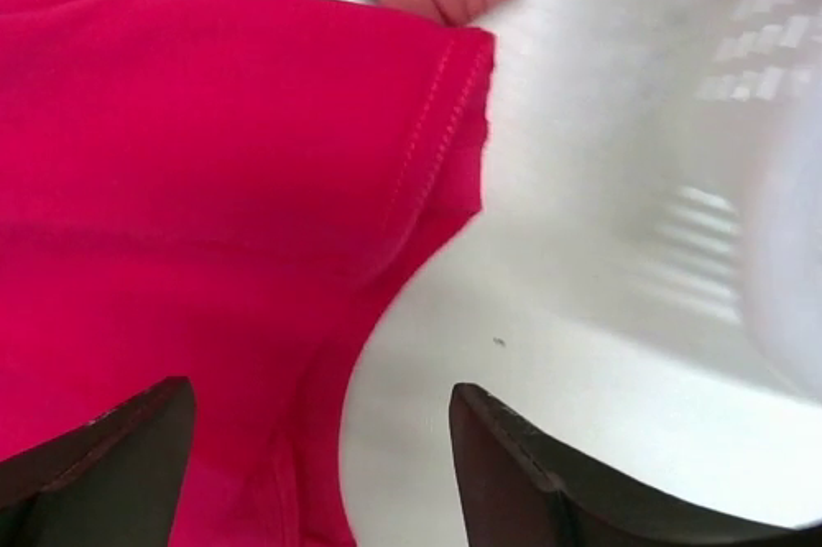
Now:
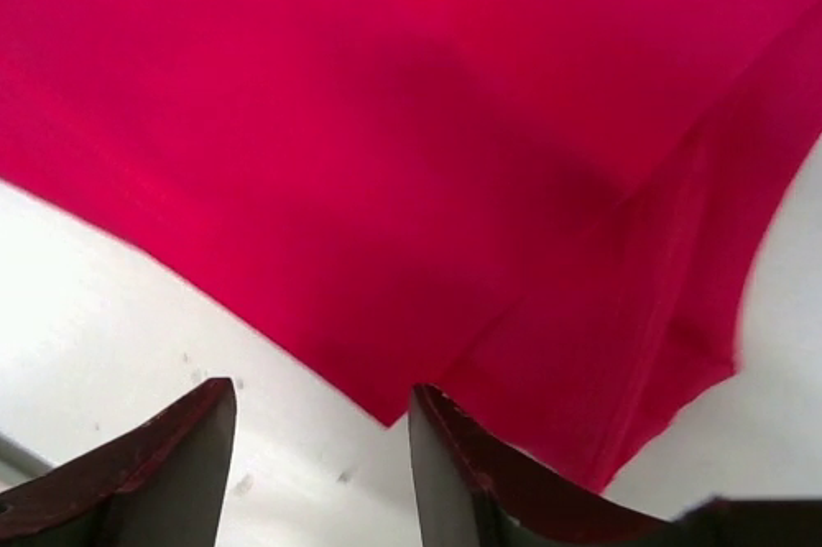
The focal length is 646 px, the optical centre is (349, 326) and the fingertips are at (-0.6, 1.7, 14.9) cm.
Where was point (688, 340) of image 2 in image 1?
[315, 538]
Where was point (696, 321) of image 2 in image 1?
[315, 529]
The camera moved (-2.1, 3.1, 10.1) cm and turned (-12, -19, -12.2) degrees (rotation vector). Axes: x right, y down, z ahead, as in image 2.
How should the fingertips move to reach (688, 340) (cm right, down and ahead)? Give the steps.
Match in image 1: (315, 538)
Lens distortion: small
With the camera's turn undone = (315, 538) rotated by (12, 19, 12.2) degrees = (500, 411)
Shift in x = 500 - 688 = -188 px
Pixels from centre = 500 - 349 = 151 px
Depth = (focal length * move right - pixels from centre * move ahead) / shift = (646 * (-2.1) - 151 * 10.1) / (-188) = (-1356.6 - 1525.1) / (-188) = -2881.7 / (-188) = 15.3 cm
Right of the camera = (x - centre x) * depth / focal length = (688 - 349) * 15.3 / 646 = 8.0 cm
Down from the camera = (y - centre y) * depth / focal length = (340 - 326) * 15.3 / 646 = 0.3 cm
Offset = (right, down, depth) - fingertips = (8.0, 0.3, 15.3) - (-0.6, 1.7, 14.9) = (8.6, -1.4, 0.4) cm
Would closing now pinch that exact spot? no
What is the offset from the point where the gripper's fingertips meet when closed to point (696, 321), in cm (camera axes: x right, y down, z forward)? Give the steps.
Match in image 1: (315, 529)
Lens distortion: small
With the camera's turn undone = (315, 529) rotated by (12, 19, 12.2) degrees = (502, 402)
Shift in x = 502 - 696 = -194 px
Pixels from centre = 502 - 349 = 153 px
Depth = (focal length * move right - pixels from centre * move ahead) / shift = (646 * (-2.1) - 153 * 10.1) / (-194) = (-1356.6 - 1545.3) / (-194) = -2901.9 / (-194) = 15.0 cm
Right of the camera = (x - centre x) * depth / focal length = (696 - 349) * 15.0 / 646 = 8.1 cm
Down from the camera = (y - centre y) * depth / focal length = (321 - 326) * 15.0 / 646 = -0.1 cm
Offset = (right, down, depth) - fingertips = (8.1, -0.1, 15.0) - (-0.6, 1.7, 14.9) = (8.7, -1.8, 0.1) cm
Would closing now pinch that exact spot? no
